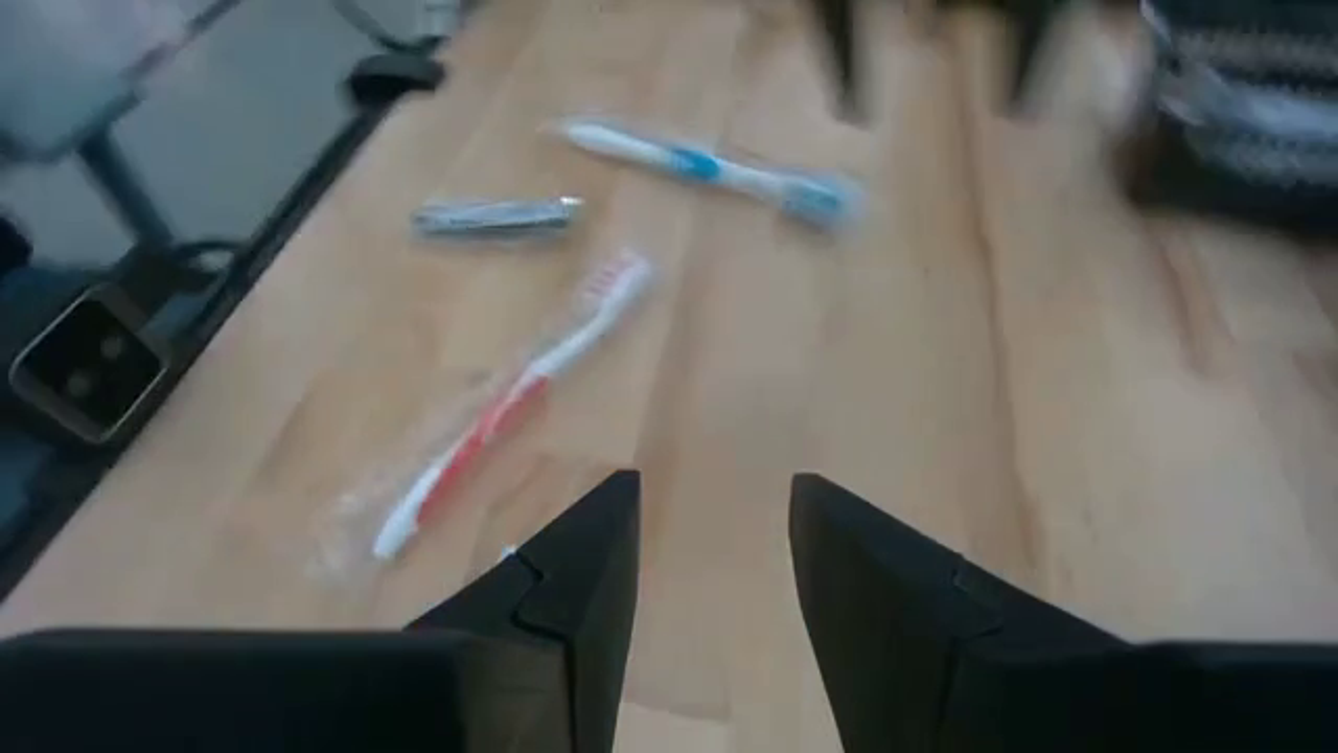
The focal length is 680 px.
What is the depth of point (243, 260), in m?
0.32
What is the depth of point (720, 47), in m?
0.43
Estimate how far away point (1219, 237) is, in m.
0.31
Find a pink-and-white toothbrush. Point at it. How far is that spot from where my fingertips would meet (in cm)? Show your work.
Where the fingertips would meet: pixel (729, 496), depth ≈ 10.9 cm
Pink-and-white toothbrush: pixel (615, 285), depth ≈ 29.9 cm
Ahead = object depth - fingertip depth = 29.9 - 10.9 = 19.0 cm
Right of the fingertips ≈ -3.1 cm
Down from the fingertips ≈ -6.0 cm
Distance = √(ahead² + right² + down²) = √(19.0² + (-3.1)² + (-6.0)²) = 20.2 cm
